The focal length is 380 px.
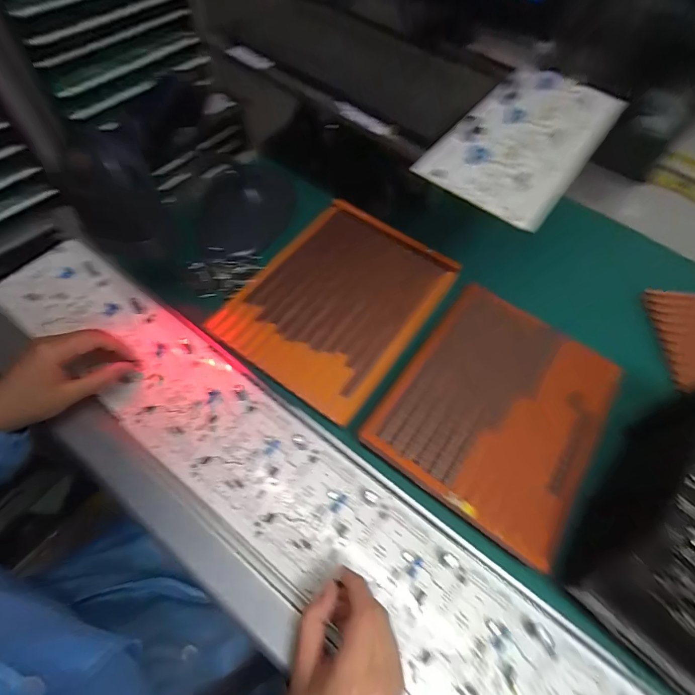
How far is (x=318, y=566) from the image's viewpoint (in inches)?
13.28

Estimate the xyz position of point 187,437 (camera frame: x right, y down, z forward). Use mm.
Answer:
(-162, 91, 386)

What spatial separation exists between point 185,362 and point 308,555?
0.239m

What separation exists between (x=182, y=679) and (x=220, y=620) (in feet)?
0.197

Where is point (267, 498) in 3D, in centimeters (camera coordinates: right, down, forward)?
(-7.6, 14.3, 36.3)

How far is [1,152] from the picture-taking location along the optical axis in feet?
1.544

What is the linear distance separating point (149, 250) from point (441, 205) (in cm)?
36.2

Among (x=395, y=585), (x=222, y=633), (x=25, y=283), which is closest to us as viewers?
(x=395, y=585)

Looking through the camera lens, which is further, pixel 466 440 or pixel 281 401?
pixel 281 401

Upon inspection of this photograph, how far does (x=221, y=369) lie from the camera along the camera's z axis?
1.391 feet

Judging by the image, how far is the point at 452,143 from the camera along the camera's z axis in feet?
1.190

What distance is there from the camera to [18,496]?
869 millimetres

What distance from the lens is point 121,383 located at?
16.07 inches

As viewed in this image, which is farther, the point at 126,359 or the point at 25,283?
the point at 25,283

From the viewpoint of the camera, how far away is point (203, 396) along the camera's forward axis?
1.336ft

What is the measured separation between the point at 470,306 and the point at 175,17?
66.3 centimetres

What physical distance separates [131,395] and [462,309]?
374 millimetres

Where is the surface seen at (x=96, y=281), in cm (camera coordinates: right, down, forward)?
(-30.9, -8.1, 47.0)

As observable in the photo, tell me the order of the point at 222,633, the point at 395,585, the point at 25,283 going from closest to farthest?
1. the point at 395,585
2. the point at 222,633
3. the point at 25,283

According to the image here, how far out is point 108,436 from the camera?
376mm

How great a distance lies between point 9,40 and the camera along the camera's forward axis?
0.441m

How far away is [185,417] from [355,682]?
0.272 metres
